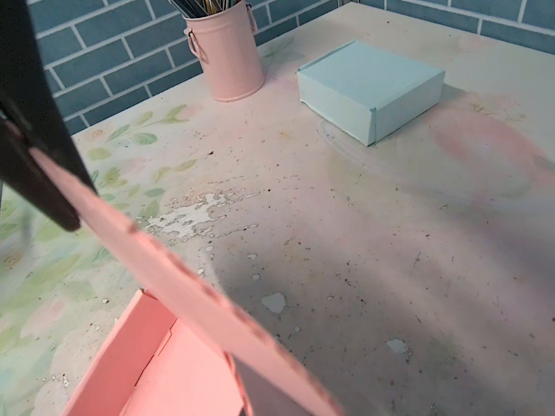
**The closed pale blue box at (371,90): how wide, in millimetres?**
167mm

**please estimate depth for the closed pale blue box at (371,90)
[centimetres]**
39.6cm

